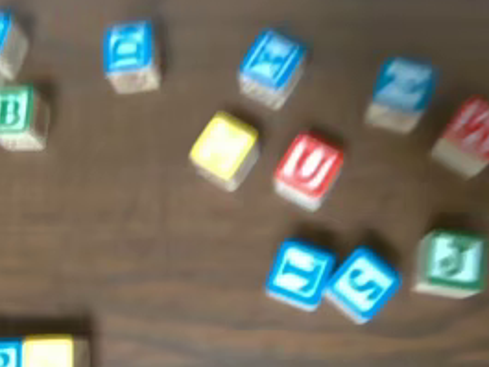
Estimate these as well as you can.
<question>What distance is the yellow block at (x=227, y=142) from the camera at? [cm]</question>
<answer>It's 36.0 centimeters away.</answer>
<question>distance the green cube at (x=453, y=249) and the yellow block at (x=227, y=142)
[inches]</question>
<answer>About 5.6 inches.</answer>
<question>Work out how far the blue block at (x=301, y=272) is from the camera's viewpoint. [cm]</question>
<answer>Roughly 33.7 centimeters from the viewpoint.</answer>
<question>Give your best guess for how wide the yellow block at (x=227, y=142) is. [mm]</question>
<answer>The yellow block at (x=227, y=142): about 31 millimeters.</answer>
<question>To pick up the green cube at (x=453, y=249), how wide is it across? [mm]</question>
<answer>Around 34 millimeters across.</answer>
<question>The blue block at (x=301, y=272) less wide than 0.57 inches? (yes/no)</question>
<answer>No.</answer>
